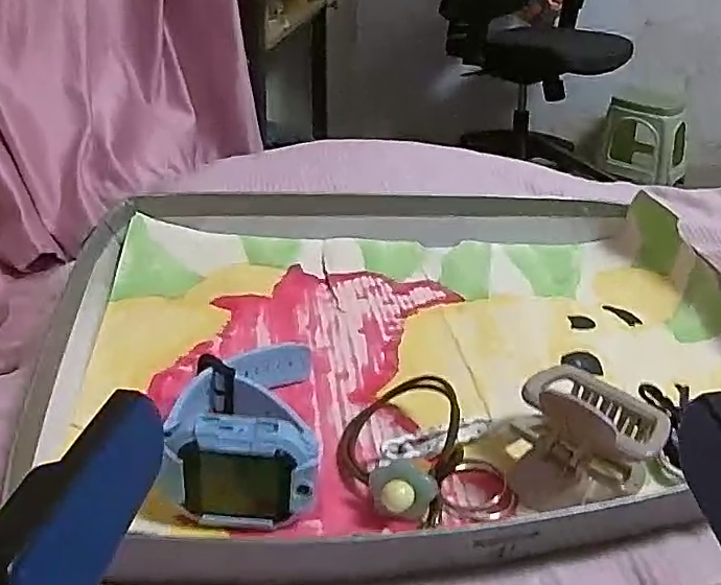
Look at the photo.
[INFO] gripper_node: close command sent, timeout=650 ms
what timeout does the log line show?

650 ms

Check which of the surface at <629, 21> and the blue watch seen at <239, 457> is farther from the camera.

surface at <629, 21>

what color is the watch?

light blue

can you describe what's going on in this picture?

a shallow box with a painted yellow, red and green lining sits on a pink cloth, holding a watch, a hair tie, a claw clip and some other small accessories. two dark blue gripper fingers reach in from the sides. behind it there's a pink curtain, an office chair and a small stool.

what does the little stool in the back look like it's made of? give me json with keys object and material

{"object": "stool", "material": "plastic"}

